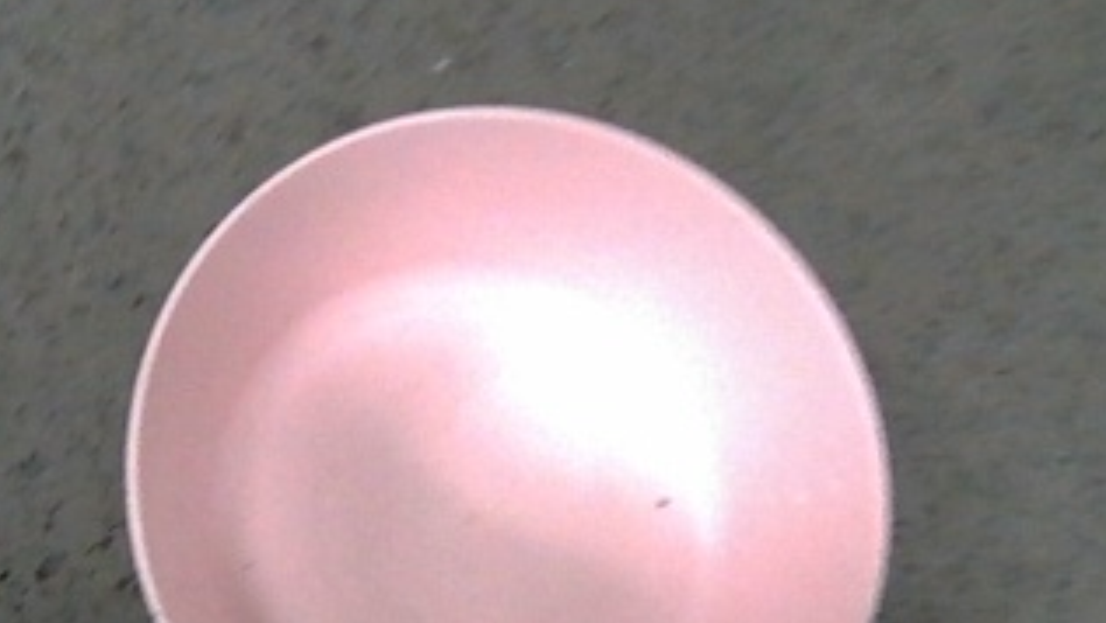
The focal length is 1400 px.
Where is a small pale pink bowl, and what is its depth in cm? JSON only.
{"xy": [516, 481], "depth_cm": 26.4}
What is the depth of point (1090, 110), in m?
0.322
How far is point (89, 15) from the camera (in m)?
0.271
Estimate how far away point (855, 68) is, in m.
0.310
